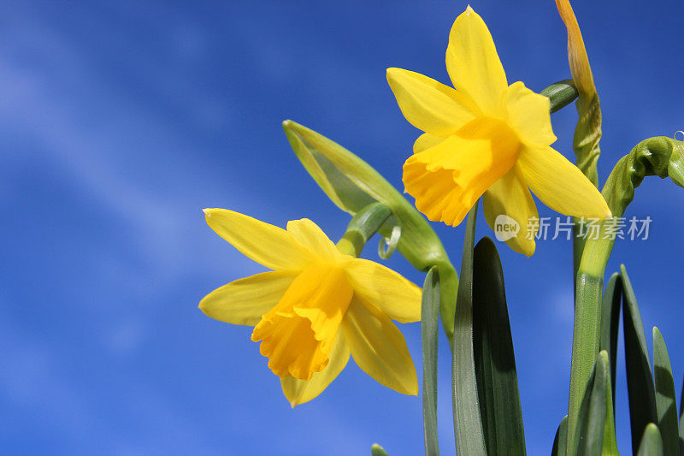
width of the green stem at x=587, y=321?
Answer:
Maybe 5 mm.
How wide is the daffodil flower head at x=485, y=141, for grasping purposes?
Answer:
Approximately 46 mm.
